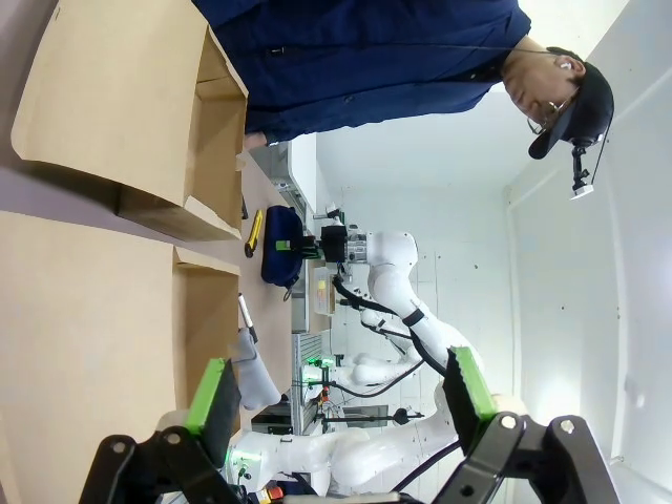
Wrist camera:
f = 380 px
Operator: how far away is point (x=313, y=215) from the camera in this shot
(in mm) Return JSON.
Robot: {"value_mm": 2096}
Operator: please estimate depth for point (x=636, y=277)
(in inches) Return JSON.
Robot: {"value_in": 67.5}
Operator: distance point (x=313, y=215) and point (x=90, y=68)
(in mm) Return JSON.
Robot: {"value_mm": 1870}
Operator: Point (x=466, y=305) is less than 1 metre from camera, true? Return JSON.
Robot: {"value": false}
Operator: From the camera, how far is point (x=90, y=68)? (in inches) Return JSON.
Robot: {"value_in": 9.0}
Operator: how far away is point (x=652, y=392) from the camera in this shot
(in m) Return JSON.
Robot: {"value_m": 1.457}
